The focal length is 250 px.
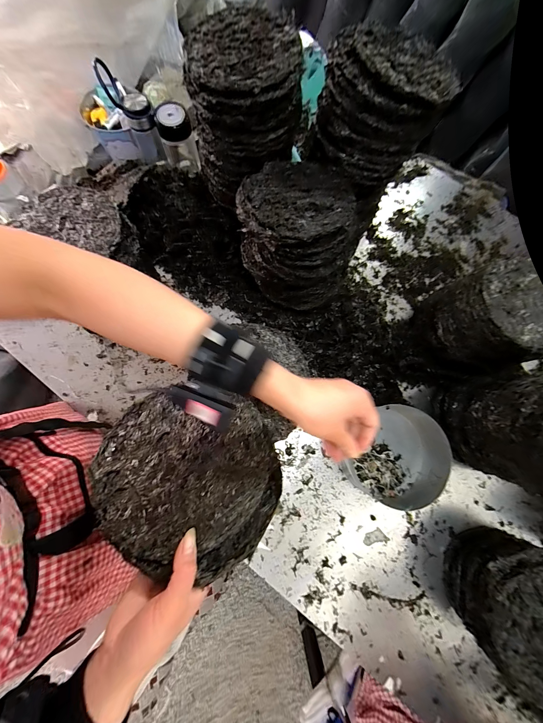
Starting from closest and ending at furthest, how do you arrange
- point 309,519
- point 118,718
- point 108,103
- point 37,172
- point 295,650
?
point 118,718 < point 309,519 < point 108,103 < point 37,172 < point 295,650

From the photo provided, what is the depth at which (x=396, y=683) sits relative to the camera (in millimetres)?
480

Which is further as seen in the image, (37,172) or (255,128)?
(37,172)

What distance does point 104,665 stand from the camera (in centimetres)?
21.2

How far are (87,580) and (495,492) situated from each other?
0.783m

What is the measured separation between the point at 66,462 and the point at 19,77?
2.651 ft

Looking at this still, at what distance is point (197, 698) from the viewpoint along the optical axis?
1006mm

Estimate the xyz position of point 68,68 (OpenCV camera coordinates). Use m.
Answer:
(-0.484, -0.699, 0.594)

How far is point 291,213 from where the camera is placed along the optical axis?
439 millimetres

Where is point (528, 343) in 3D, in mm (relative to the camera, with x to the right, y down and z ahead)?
(441, -32, 427)

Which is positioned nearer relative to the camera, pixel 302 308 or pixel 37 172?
pixel 302 308

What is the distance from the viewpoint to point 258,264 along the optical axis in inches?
21.38

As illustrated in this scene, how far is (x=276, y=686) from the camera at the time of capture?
1020 millimetres

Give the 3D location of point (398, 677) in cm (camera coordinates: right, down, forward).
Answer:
(24.5, 61.0, 48.1)

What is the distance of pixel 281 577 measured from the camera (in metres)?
0.514

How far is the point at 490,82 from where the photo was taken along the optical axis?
111.9 centimetres

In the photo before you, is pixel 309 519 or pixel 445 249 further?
pixel 445 249

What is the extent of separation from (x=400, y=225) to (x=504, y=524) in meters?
0.782

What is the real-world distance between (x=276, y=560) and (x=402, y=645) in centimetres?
29.2

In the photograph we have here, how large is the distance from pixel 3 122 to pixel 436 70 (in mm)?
868

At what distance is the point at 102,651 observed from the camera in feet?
0.722

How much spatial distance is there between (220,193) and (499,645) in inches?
38.87

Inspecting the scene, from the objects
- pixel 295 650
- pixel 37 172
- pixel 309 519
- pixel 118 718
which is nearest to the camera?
pixel 118 718
